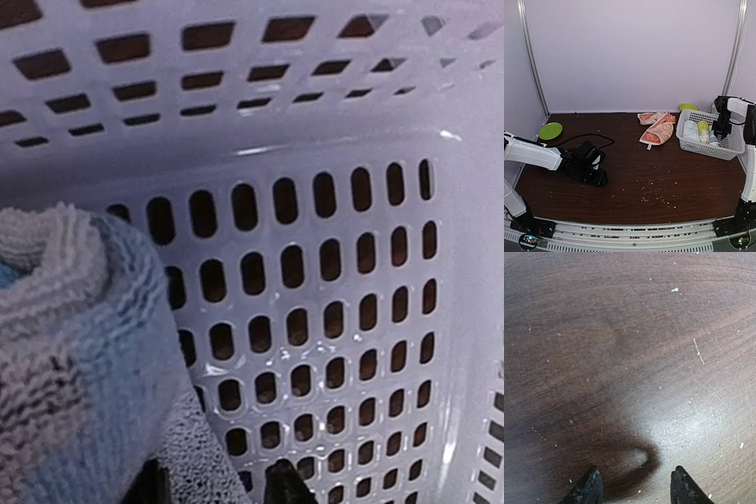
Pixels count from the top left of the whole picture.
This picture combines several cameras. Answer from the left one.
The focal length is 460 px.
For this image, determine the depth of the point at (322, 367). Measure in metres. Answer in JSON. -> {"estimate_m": 0.125}
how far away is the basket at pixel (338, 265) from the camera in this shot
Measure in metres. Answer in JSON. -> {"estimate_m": 0.118}
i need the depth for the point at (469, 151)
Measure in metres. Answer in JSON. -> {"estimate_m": 0.114}
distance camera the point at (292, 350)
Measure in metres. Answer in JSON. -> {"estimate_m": 0.122}
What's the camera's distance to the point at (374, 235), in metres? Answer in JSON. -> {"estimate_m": 0.118}
